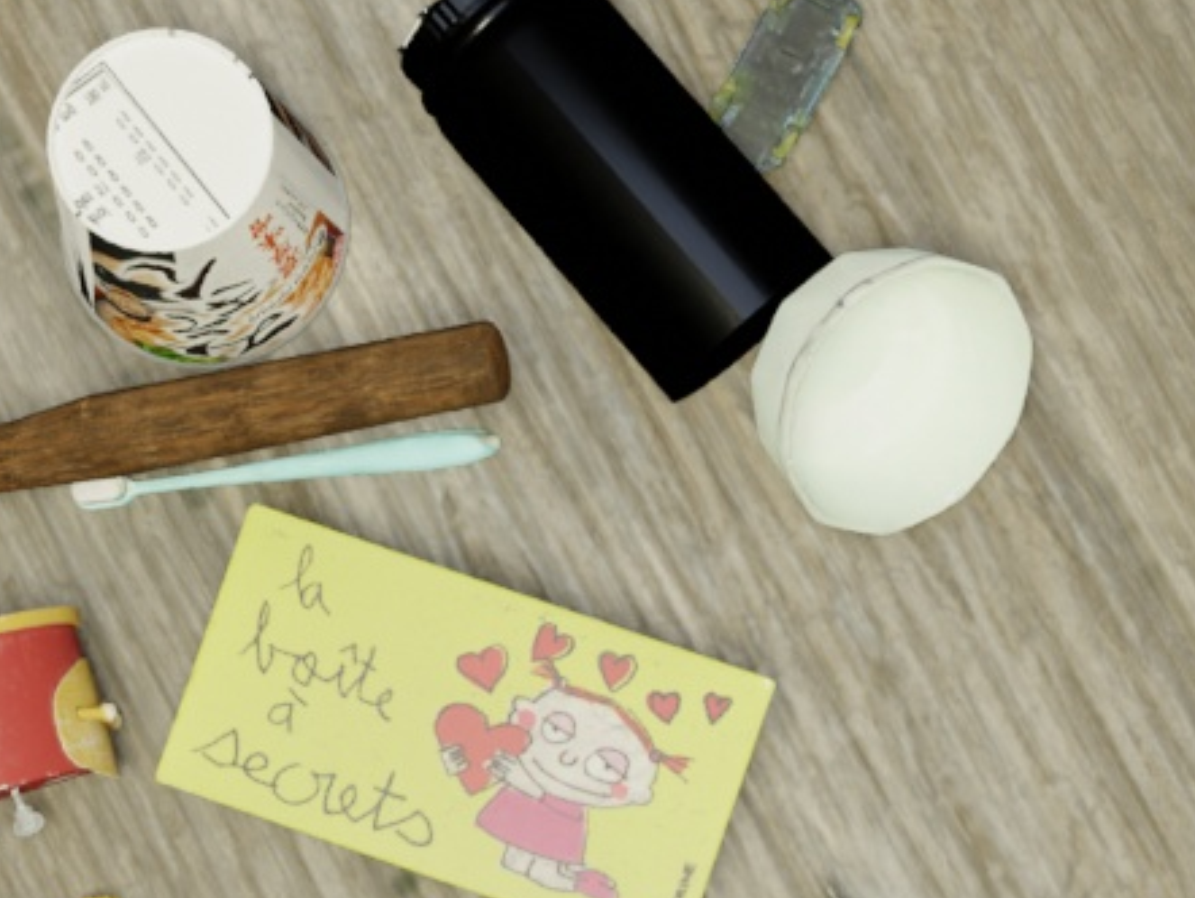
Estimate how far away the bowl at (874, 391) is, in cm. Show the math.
Edges: (889, 249), (889, 536)
Physical size ≈ 11.5 cm
Apparent size = 536 − 249 = 287 px
Focal length ≈ 2480 px
Depth = focal length × physical size ÷ apparent size = 2480 × 11.5 ÷ 287 = 99.4 cm
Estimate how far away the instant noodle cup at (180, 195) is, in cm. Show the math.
Edges: (197, 32), (197, 365)
Physical size ≈ 13.3 cm
Apparent size = 365 − 32 = 333 px
Depth = focal length × physical size ÷ apparent size = 2480 × 13.3 ÷ 333 = 99.1 cm
